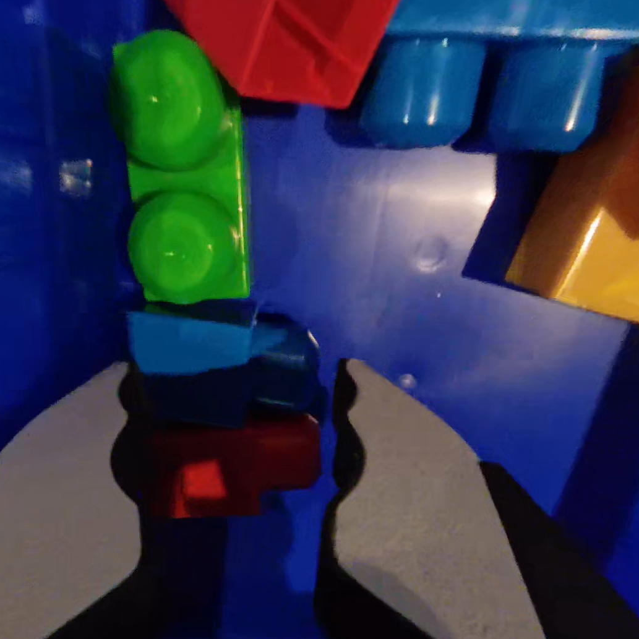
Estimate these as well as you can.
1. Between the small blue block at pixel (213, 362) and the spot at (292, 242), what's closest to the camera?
Between the spot at (292, 242) and the small blue block at pixel (213, 362), the nearer to the camera turns out to be the small blue block at pixel (213, 362).
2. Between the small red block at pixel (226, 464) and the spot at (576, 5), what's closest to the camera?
Between the spot at (576, 5) and the small red block at pixel (226, 464), the nearer to the camera turns out to be the spot at (576, 5).
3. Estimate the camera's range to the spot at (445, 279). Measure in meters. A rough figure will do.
The spot at (445, 279) has a depth from the camera of 0.17 m.
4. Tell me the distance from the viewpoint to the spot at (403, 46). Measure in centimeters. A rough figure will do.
From the viewpoint of this photo, the spot at (403, 46) is 13 cm away.
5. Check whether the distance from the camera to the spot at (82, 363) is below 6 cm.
no
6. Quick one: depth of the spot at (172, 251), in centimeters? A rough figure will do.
Seen from the camera, the spot at (172, 251) lies at a depth of 12 cm.
